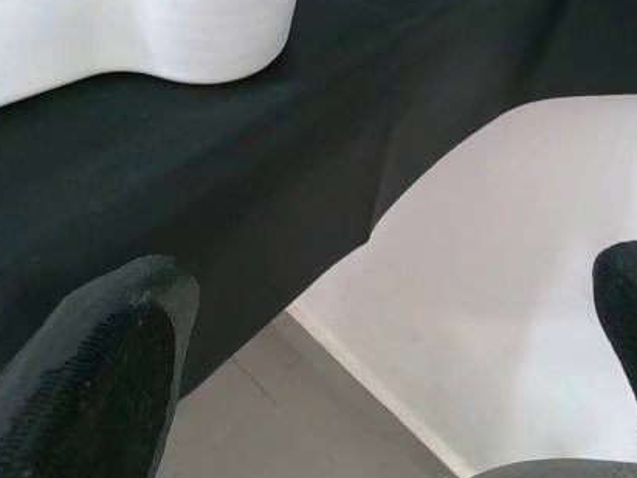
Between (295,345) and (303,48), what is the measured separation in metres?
0.71

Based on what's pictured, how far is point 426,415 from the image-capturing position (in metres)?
0.82

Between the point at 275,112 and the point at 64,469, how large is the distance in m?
0.15

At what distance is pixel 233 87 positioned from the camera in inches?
7.75

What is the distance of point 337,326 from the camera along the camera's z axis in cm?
83.7

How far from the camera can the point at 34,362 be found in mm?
71

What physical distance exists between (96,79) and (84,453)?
14.3 centimetres

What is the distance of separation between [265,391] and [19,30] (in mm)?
753

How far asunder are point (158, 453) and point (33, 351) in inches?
0.92

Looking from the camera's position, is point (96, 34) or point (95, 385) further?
point (96, 34)

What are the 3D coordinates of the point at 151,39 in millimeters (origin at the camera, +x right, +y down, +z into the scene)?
(-48, -57, 182)

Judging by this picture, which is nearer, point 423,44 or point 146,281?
point 146,281

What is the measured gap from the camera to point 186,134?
18.4 cm

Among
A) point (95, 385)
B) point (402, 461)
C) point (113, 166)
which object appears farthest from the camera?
point (402, 461)

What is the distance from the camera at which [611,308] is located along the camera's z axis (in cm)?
9.3

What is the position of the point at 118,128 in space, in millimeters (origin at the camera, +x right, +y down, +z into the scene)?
(-56, -31, 180)

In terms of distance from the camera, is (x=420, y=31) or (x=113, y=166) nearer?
(x=113, y=166)

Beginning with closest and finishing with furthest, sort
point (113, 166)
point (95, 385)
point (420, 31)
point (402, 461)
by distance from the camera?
point (95, 385)
point (113, 166)
point (420, 31)
point (402, 461)

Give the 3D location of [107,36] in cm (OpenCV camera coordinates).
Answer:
(-5.9, -5.7, 18.0)

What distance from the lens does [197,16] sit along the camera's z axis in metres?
0.18

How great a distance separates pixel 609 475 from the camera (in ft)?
0.97

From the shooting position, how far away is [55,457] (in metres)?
0.06

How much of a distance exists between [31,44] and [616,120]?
0.34 meters
